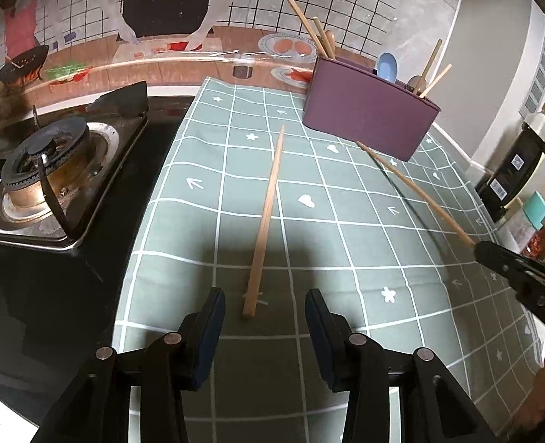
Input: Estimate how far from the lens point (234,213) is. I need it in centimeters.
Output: Its depth is about 18.1 centimeters.
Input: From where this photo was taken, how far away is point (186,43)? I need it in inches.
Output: I'd estimate 12.1 inches.
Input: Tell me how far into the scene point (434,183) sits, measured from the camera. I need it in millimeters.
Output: The depth is 302 millimeters.
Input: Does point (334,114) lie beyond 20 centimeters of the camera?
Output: yes
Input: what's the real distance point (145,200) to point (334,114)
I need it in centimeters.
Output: Looks like 25.4 centimeters.
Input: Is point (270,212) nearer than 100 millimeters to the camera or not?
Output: no
